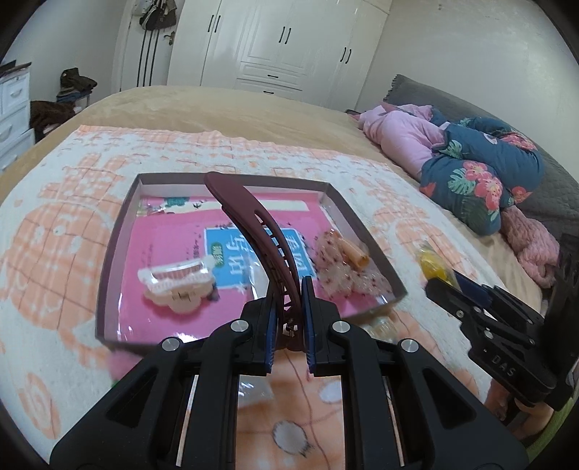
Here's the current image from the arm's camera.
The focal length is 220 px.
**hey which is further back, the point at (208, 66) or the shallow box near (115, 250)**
the point at (208, 66)

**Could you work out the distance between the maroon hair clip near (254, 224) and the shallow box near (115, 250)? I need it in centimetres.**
roughly 18.2 cm

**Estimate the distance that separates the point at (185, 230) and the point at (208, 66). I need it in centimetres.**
roughly 250.9 cm

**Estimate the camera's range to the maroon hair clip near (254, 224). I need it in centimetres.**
roughly 8.1 cm

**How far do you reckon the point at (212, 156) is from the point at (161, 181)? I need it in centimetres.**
roughly 16.9 cm

